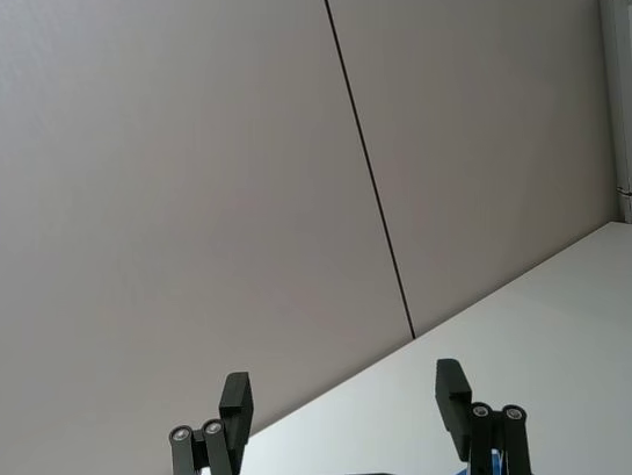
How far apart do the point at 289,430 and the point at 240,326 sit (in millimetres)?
126

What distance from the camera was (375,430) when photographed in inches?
18.80

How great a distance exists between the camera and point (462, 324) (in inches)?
24.11

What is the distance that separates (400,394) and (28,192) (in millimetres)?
427

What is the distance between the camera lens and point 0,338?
1.347 feet

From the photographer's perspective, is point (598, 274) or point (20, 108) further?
point (598, 274)

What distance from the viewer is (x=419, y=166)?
1.898ft

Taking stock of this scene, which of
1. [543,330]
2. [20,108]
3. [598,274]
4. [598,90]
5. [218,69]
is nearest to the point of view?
[20,108]

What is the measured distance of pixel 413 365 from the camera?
55.8 cm

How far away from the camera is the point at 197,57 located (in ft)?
1.463

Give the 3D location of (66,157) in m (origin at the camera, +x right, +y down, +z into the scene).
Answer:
(-0.225, -0.072, 0.411)

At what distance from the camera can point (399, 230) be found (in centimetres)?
58.0

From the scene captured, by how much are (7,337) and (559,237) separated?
0.734 meters

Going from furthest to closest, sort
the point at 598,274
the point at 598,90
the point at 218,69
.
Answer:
the point at 598,90 > the point at 598,274 > the point at 218,69

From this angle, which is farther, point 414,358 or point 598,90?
point 598,90

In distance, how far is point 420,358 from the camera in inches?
22.39

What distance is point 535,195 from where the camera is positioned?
676 mm

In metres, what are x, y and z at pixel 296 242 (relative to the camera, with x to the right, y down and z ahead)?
(-0.022, 0.005, 0.522)

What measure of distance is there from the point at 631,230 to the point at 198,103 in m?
0.681

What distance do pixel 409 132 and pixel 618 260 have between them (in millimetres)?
365

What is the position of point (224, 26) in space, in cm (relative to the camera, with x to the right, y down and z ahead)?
(-9.2, -21.1, 45.2)

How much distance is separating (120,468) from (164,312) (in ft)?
0.548

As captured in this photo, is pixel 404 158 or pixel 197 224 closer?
pixel 197 224
